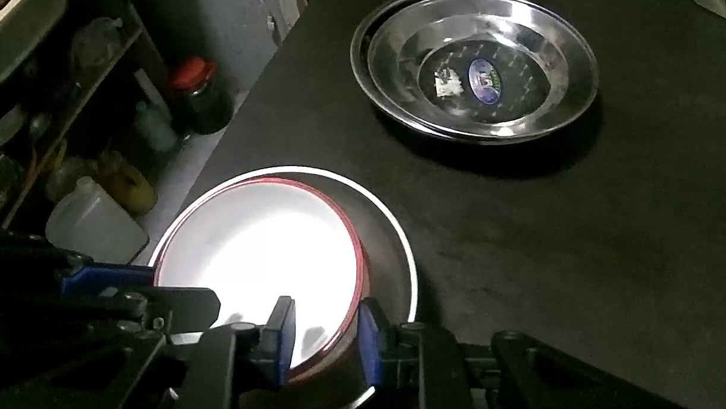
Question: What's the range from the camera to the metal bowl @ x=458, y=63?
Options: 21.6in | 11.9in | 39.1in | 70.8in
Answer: 11.9in

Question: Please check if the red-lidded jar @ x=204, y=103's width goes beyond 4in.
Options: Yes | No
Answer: Yes

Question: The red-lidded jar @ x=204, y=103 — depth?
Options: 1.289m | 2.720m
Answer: 1.289m

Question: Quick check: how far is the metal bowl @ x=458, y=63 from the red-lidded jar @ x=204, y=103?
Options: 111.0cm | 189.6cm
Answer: 111.0cm

